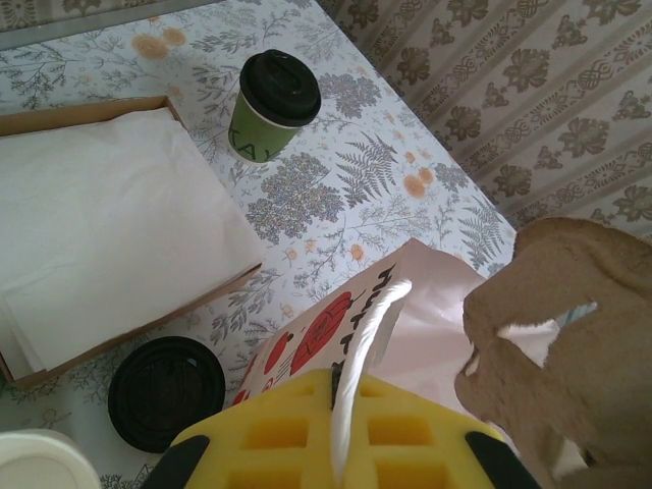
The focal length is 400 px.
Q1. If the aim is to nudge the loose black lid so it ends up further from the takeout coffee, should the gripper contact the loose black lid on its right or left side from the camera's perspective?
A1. right

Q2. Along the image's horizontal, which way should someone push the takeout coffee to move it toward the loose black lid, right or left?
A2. left

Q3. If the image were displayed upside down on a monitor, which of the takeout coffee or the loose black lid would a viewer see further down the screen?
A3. the takeout coffee

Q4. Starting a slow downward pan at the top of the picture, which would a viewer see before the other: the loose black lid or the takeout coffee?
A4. the takeout coffee

